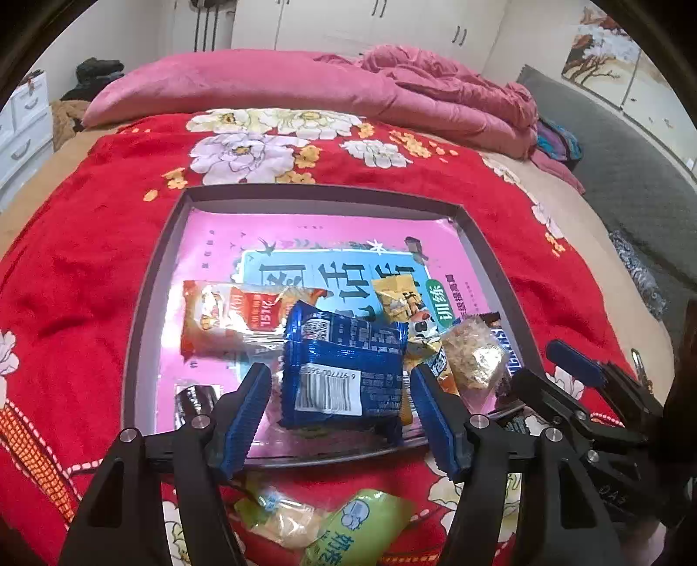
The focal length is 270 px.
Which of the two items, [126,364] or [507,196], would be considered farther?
[507,196]

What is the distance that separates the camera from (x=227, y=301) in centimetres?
16.1

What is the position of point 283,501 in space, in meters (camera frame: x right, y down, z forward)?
(-0.032, 0.109, 0.112)

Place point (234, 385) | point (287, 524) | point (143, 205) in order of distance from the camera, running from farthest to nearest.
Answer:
point (143, 205) → point (234, 385) → point (287, 524)

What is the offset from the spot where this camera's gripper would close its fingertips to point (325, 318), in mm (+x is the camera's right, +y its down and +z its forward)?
(-8, -25, -4)

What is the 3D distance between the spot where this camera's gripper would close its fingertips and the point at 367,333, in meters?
0.022

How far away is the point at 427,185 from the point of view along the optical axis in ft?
1.076

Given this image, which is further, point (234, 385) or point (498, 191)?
point (498, 191)

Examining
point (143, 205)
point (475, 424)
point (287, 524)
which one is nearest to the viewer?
point (475, 424)

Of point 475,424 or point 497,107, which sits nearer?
point 475,424

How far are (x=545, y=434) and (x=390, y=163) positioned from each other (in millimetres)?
351

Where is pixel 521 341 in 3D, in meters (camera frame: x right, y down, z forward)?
(0.162, 0.039, 0.205)

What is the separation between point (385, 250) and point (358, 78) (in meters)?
0.528

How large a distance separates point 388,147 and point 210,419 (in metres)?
0.425

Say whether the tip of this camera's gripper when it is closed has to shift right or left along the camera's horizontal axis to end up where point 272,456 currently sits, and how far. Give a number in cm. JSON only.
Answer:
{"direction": "left", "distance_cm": 4.1}

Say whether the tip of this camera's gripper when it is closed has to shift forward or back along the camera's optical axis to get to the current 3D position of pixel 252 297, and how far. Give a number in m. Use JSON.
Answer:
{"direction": "forward", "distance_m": 0.036}

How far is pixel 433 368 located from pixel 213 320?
0.145 metres

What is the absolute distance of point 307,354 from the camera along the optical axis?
11.7cm

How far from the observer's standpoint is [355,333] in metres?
0.131

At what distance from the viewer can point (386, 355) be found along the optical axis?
134 mm

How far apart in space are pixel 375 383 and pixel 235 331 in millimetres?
88

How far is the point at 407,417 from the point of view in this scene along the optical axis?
144 millimetres

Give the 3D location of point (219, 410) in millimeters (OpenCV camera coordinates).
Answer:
(-42, 38, 79)

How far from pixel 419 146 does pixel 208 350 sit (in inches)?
18.60

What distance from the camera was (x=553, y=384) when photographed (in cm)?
10.8

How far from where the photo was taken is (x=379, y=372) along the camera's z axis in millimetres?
128

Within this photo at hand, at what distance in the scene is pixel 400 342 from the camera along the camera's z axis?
0.466ft
